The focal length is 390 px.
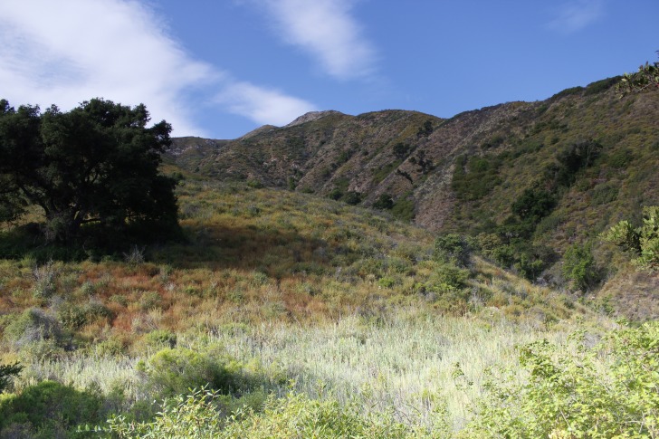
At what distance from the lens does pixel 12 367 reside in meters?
5.22

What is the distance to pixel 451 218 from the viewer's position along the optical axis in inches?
1758

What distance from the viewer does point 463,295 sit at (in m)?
12.9

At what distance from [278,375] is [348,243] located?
13.3 m

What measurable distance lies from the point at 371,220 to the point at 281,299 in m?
14.4

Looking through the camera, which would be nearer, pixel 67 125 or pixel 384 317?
pixel 384 317

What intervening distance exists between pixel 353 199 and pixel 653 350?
55429 mm

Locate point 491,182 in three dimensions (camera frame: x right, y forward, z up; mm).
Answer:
(19451, 47250, 4443)

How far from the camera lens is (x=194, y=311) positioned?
34.7ft

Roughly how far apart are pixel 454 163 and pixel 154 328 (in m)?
51.7

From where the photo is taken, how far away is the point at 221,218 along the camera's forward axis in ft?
67.7

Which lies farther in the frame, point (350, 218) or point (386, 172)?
point (386, 172)

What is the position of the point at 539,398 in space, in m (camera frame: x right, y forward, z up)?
(1.54, 2.90, -1.32)

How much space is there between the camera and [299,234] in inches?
760

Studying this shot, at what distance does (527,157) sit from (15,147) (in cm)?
4812

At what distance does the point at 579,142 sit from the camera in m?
38.9

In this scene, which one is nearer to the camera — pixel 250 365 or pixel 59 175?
pixel 250 365

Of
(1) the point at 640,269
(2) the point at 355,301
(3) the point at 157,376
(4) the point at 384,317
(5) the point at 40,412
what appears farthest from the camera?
(2) the point at 355,301

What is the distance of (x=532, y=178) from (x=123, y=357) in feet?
142

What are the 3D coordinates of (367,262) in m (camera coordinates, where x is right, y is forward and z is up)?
(1.55, 16.25, -1.75)

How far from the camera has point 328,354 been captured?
6801 millimetres

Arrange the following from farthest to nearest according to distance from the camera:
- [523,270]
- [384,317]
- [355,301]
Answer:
[523,270] → [355,301] → [384,317]

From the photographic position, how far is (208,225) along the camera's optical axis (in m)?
19.1
